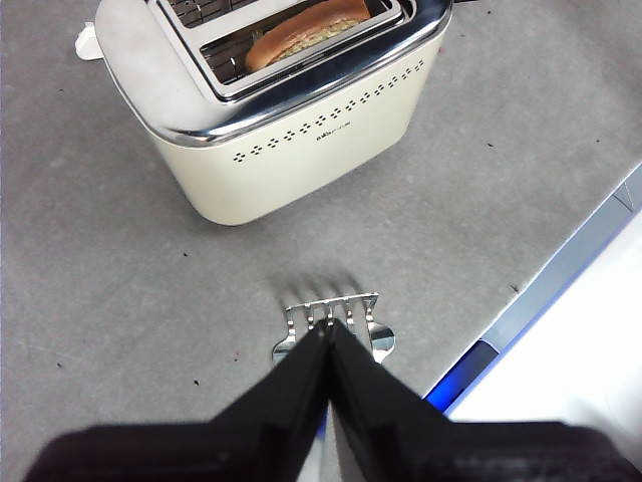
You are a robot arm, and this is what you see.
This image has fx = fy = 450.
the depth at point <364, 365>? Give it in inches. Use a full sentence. The camera is separated from point <364, 365> by 4 in.
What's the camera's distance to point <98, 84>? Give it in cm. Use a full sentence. The estimated depth of point <98, 84> from the camera is 51 cm.
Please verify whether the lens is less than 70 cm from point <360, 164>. Yes
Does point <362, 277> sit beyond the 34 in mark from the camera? No
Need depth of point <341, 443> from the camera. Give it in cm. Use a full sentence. The camera sees point <341, 443> at a depth of 10 cm.
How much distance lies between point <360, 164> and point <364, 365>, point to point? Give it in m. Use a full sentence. A straight line from point <360, 164> to point <364, 365> would be 0.39 m long.
